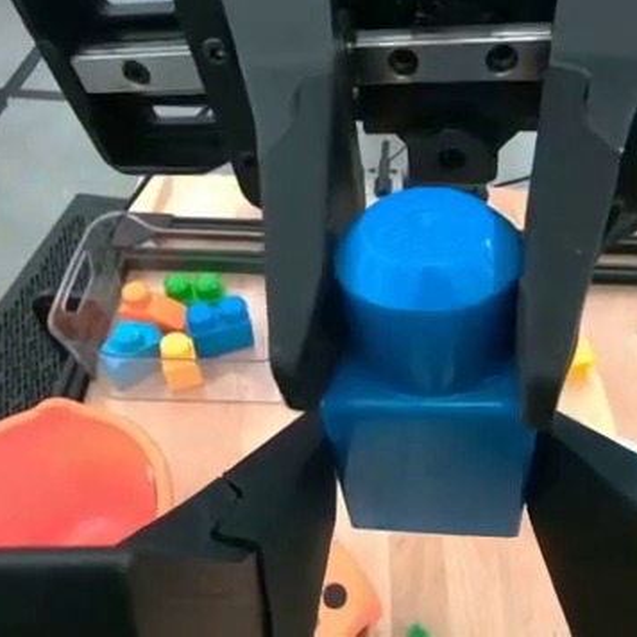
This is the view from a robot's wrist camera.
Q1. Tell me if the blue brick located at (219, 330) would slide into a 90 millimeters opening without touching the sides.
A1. yes

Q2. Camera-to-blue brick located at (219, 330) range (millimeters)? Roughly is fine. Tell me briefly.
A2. It's about 573 millimeters away.

